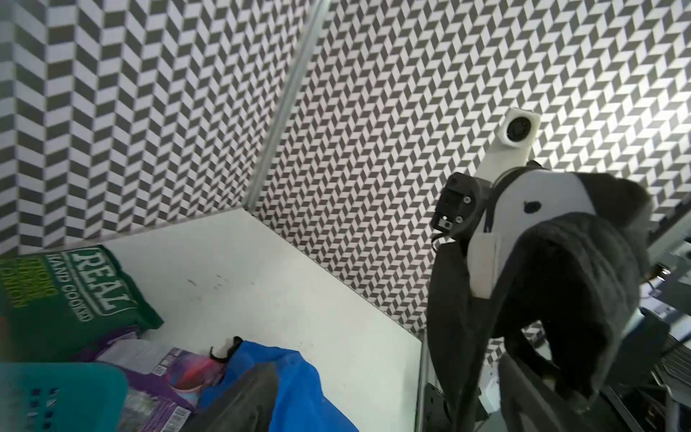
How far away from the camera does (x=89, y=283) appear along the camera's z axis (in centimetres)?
38.0

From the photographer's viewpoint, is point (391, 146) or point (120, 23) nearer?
point (120, 23)

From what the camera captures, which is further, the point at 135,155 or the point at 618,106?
the point at 618,106

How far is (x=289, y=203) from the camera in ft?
2.671

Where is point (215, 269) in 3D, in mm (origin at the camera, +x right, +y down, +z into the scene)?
(-348, 86, 561)

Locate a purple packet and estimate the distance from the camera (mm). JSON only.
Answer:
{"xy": [168, 373], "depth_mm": 339}

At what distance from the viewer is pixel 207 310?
47.2 centimetres

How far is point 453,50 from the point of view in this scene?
0.594 metres

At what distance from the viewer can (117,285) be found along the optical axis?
39.8 cm

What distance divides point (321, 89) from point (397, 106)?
0.224 meters

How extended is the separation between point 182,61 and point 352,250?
0.585m

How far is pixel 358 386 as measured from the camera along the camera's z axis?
0.515 metres

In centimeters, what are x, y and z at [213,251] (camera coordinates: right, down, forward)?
(-37.8, 5.1, 60.2)

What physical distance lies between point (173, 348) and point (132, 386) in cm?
6.0

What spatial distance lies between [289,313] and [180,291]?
0.728 ft

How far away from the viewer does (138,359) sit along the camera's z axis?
33.4cm

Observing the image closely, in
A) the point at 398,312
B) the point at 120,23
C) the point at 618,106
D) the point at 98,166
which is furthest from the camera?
the point at 398,312

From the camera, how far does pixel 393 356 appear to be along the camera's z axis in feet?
2.146
